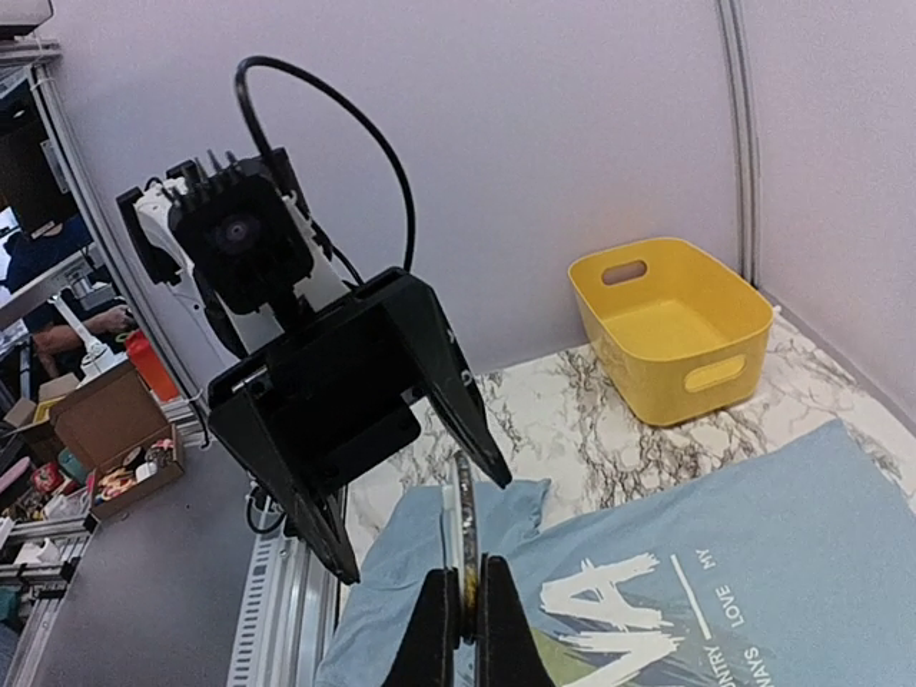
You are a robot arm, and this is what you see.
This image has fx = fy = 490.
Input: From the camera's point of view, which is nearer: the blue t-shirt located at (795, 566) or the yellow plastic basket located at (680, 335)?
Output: blue t-shirt
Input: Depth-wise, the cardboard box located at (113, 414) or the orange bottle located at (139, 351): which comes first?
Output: cardboard box
